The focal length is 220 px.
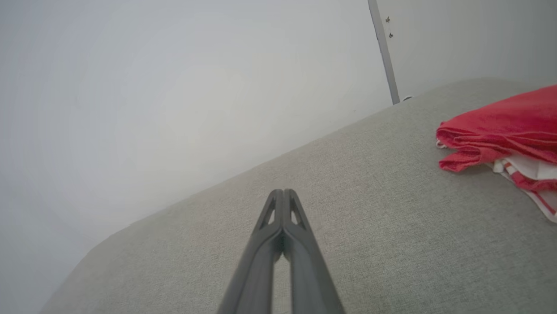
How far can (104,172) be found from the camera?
712mm

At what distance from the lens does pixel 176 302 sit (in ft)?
0.909

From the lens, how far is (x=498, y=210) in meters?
0.184

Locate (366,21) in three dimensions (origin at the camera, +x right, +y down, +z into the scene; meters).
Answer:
(0.212, -0.328, 0.519)

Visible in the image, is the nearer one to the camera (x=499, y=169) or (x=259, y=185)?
(x=499, y=169)

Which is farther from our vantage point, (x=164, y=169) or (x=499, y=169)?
(x=164, y=169)

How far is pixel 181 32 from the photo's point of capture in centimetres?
51.9

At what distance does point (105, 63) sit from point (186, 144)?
28.7cm

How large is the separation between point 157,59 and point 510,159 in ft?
2.228

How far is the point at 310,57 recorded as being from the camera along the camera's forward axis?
1.828ft

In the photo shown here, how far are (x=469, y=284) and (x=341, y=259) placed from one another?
0.102 m

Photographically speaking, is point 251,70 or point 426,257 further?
point 251,70

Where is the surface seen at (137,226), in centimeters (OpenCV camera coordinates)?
(-35.3, 17.5, 54.5)

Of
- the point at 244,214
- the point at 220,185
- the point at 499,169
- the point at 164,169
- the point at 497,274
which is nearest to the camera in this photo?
the point at 497,274

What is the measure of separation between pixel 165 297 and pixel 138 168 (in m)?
0.533

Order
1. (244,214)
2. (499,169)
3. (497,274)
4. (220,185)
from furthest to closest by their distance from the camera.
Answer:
1. (220,185)
2. (244,214)
3. (499,169)
4. (497,274)

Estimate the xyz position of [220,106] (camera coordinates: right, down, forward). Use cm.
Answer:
(-16.2, -14.2, 61.1)

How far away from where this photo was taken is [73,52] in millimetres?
532

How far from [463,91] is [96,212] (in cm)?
113.0

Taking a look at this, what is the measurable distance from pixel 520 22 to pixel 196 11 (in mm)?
812

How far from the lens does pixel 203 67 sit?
56.2 cm

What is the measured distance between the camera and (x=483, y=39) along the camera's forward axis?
0.534 m

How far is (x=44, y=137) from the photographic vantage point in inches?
25.51
